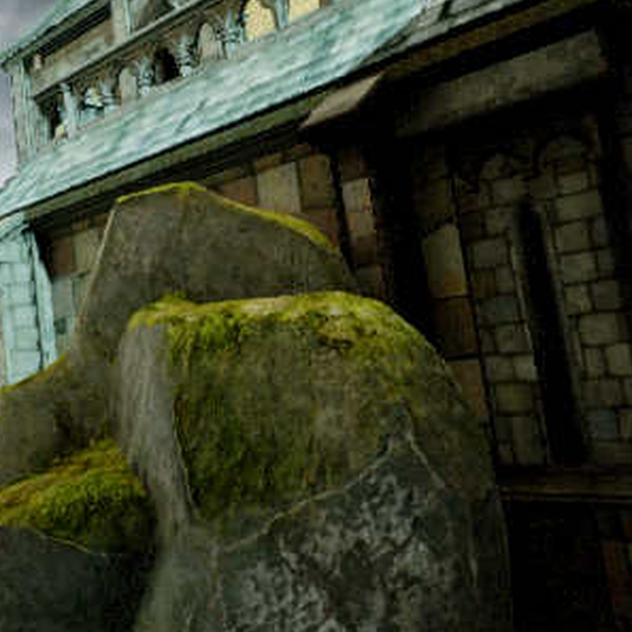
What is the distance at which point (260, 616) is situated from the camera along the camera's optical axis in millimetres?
3453

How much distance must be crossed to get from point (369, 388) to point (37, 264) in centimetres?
886

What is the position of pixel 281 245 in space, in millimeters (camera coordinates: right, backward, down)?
(-295, -5947, -642)

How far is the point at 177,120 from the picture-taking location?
932 centimetres

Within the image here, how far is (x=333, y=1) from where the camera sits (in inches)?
333

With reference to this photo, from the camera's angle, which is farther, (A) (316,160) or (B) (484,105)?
(A) (316,160)

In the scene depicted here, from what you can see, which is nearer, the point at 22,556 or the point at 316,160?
the point at 22,556

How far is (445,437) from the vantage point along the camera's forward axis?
3.55 meters

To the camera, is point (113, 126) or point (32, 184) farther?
point (32, 184)

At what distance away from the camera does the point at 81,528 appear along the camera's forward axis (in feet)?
13.2

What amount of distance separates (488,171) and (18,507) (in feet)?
16.0

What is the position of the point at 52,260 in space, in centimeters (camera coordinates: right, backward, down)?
(-428, -1109, -95)

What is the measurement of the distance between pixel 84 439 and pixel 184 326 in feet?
6.26

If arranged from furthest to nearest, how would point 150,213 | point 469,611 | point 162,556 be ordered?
1. point 150,213
2. point 162,556
3. point 469,611

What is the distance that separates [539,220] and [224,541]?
4.30 meters

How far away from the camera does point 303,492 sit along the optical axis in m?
3.51

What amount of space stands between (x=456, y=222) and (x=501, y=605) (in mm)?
3968

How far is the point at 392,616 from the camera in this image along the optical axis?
342 cm

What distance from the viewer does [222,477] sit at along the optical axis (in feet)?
12.1

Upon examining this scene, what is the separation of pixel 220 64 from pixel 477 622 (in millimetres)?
8307

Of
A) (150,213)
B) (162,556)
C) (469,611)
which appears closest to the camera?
(469,611)

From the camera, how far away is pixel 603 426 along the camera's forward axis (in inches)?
240

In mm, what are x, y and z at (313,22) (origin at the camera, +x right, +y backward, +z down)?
(-24, -8434, -3811)
